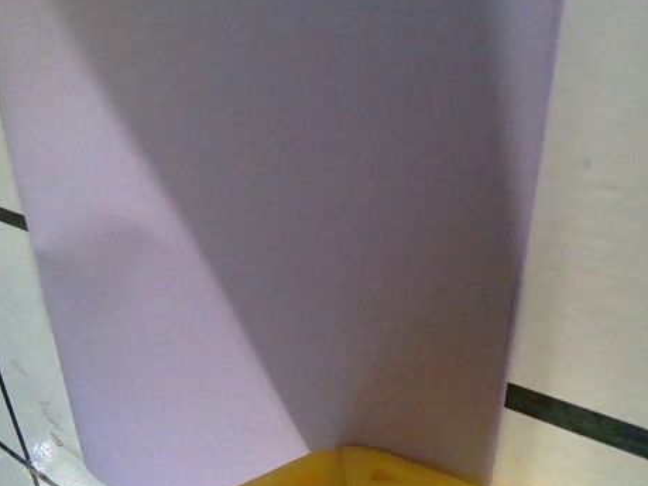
Of point (x=291, y=297) and point (x=475, y=194), the one sitting further away is point (x=291, y=297).
The sheet at (x=292, y=166) lies at roughly 7.6 centimetres from the camera.
Measured from the camera, point (x=201, y=185) is 8.8 centimetres away.
Point (x=324, y=384) is at a depth of 8.8 centimetres.
Point (x=220, y=332) appears at a camera distance of 9.9 centimetres.
distance from the sheet at (x=292, y=166) to point (x=201, y=185) is roughly 1.9 centimetres
